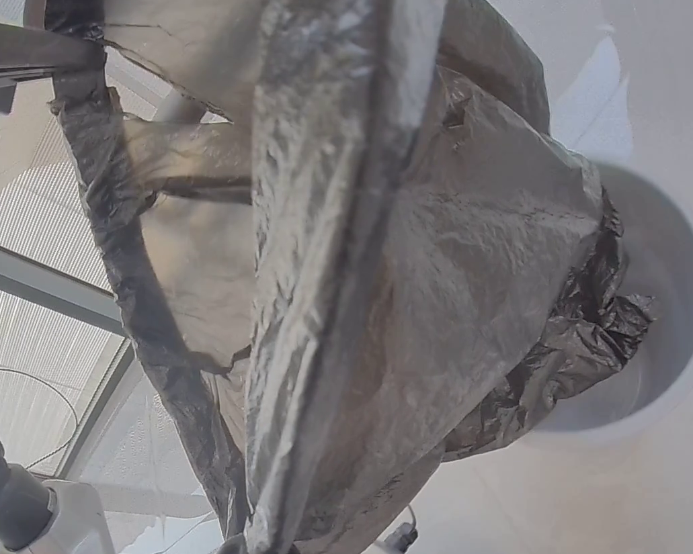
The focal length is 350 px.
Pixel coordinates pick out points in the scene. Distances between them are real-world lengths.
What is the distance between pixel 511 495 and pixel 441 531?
0.336 ft

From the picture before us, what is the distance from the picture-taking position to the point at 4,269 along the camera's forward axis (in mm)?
814

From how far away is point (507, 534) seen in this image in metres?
0.336

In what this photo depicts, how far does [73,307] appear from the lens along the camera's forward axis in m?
0.977

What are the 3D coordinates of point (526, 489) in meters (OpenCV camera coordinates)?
(0.230, 0.235, 0.356)

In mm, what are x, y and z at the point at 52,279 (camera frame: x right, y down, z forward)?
(-1027, -46, 957)

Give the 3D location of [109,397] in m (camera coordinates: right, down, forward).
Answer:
(-1.059, 0.514, 1.253)

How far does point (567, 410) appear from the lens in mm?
379

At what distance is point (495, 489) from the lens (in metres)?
0.376

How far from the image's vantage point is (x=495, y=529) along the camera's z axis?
0.348 meters

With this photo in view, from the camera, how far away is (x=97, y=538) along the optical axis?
0.216 metres

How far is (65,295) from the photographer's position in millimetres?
964

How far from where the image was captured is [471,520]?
1.209 feet
